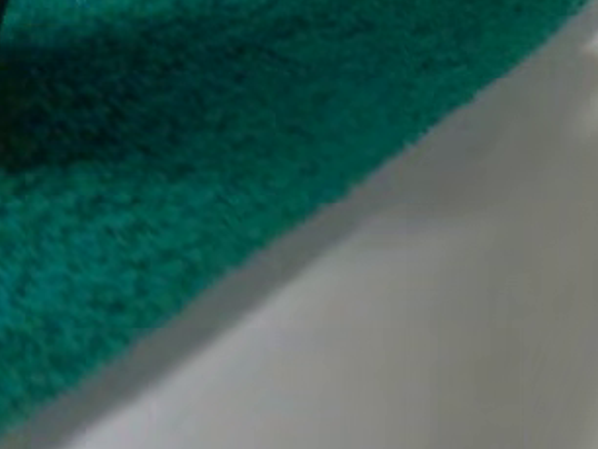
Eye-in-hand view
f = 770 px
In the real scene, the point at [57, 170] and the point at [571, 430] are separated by 0.092 m, point to point.
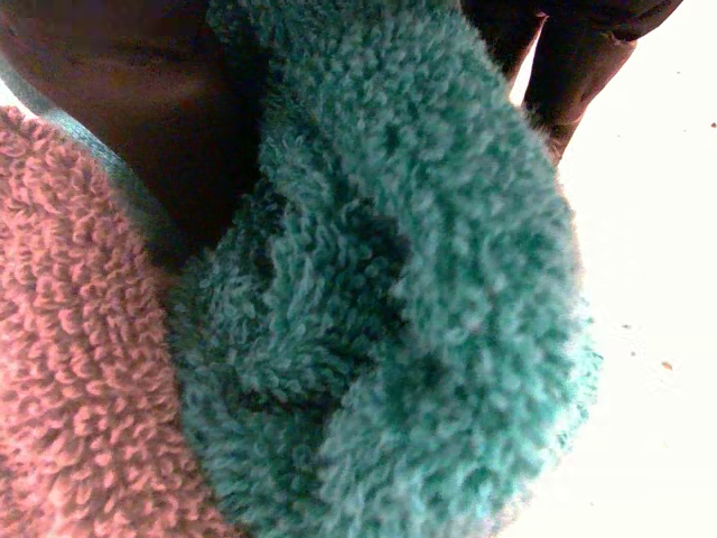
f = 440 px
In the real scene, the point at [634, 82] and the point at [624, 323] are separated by 0.266 m, point to point.
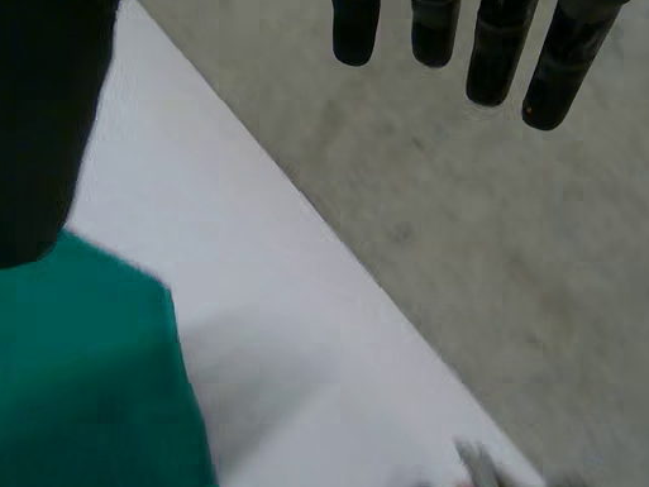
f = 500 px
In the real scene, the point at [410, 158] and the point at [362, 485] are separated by 0.398 m, point to point.
